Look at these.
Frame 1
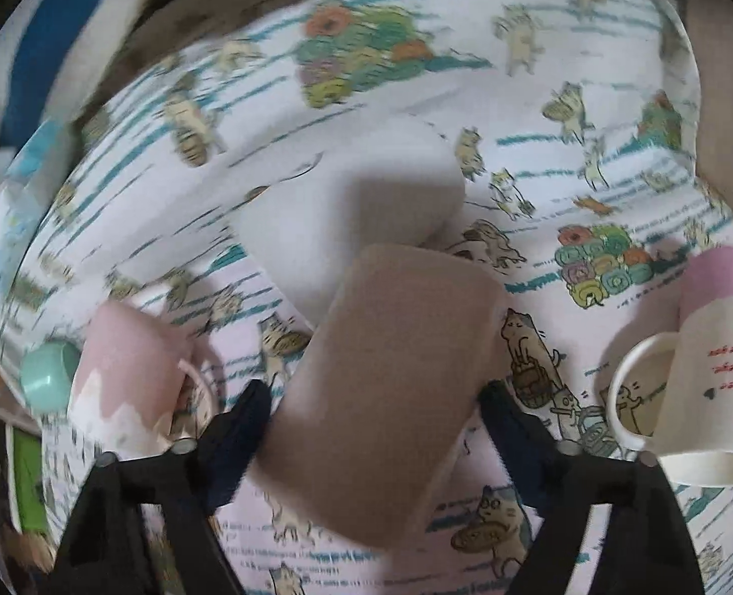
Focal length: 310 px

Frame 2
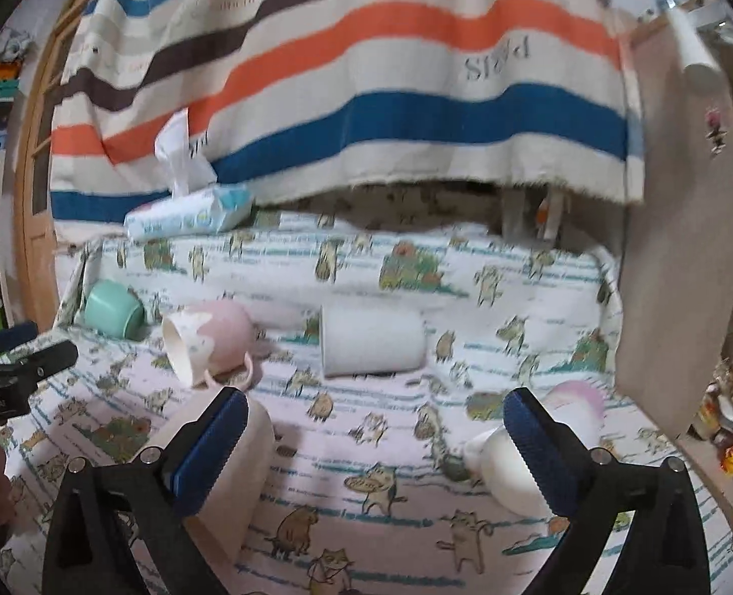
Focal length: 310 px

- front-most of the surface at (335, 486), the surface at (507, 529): surface at (507, 529)
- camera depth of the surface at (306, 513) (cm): 16.5
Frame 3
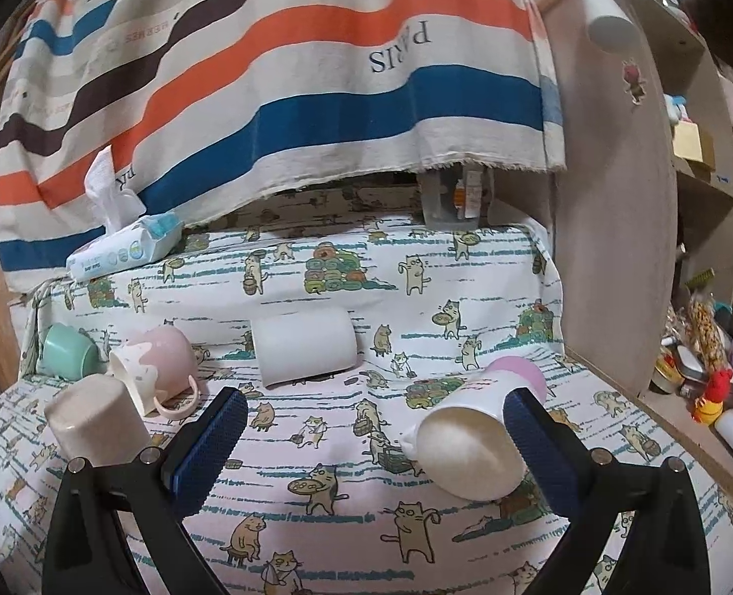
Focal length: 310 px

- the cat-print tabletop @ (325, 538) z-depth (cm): 14.8
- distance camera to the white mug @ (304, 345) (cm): 31.9
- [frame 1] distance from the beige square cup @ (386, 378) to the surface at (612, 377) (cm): 12.5
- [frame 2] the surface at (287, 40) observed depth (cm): 32.4
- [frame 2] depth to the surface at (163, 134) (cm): 35.0
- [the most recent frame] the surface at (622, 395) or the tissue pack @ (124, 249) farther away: tissue pack @ (124, 249)
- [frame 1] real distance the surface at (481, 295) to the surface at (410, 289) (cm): 2.5
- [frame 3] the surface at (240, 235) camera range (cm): 45.3
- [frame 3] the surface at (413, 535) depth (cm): 14.9
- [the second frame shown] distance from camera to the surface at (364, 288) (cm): 37.4
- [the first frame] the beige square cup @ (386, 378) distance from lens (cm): 9.4
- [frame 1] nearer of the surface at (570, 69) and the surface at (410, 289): surface at (410, 289)
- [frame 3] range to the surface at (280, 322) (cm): 32.1
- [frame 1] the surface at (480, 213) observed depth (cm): 19.9
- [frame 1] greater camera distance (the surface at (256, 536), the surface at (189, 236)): surface at (189, 236)
